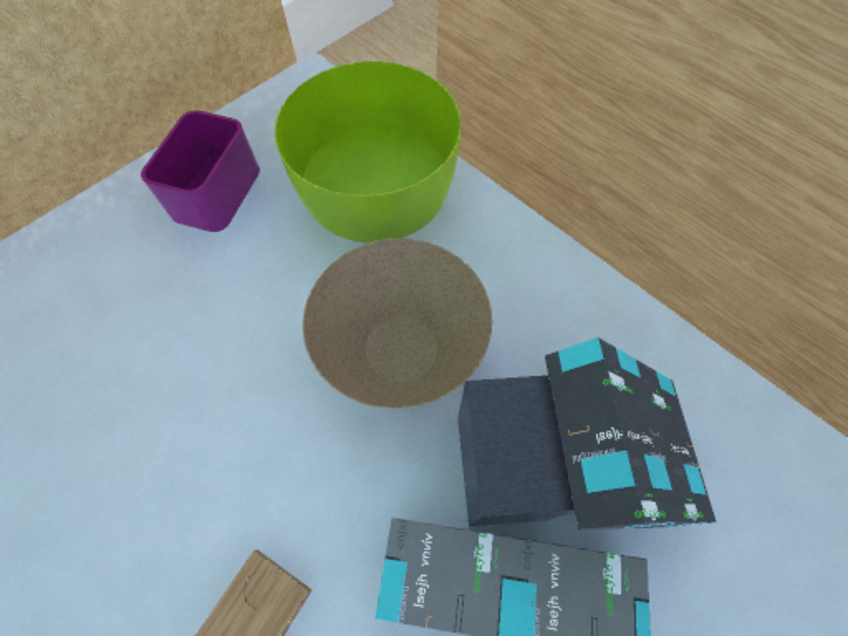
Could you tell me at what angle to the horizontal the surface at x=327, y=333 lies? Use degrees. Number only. 58
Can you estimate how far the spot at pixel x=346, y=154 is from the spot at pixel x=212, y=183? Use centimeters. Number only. 17.0
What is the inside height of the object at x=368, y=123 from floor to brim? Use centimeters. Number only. 8.6
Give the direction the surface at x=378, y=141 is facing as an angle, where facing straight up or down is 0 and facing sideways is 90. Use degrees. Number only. 0
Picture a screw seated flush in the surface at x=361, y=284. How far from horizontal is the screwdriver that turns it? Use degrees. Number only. 33
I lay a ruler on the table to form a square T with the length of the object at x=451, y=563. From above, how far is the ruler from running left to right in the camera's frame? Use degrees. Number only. 81
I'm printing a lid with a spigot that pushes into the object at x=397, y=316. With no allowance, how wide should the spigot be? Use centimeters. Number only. 16.8
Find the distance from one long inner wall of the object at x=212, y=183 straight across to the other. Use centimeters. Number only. 6.8
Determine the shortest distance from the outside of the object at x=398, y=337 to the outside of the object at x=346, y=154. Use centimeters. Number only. 4.0
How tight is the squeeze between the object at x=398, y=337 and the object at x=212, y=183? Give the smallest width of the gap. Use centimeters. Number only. 17.6
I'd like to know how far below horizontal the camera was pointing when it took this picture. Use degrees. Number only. 64
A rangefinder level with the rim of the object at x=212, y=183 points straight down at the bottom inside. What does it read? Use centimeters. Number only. 6.4
